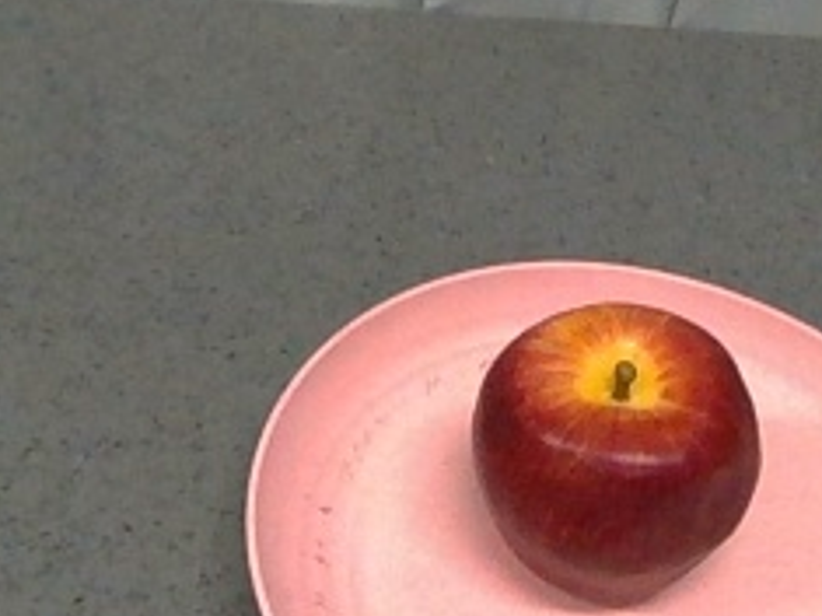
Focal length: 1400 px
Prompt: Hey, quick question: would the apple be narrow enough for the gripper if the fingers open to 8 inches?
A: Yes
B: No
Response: A

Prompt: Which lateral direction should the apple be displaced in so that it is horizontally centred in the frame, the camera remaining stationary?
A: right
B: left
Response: B

